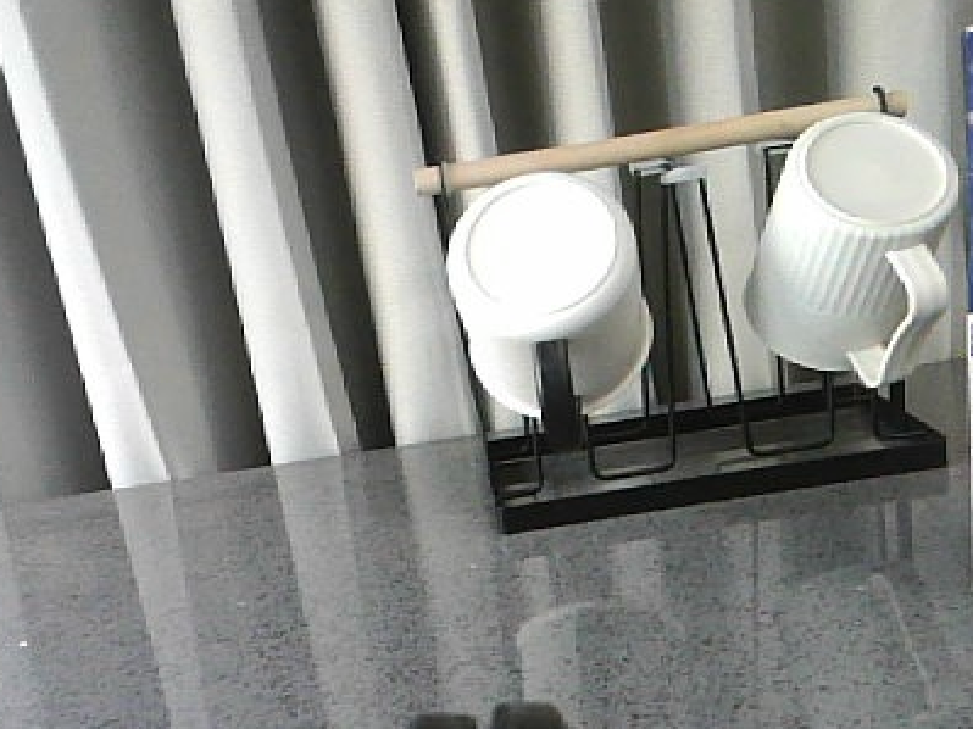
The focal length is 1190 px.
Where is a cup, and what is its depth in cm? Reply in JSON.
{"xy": [847, 288], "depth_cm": 53.7}
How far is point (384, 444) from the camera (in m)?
0.800
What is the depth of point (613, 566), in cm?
52.7
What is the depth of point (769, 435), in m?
0.659
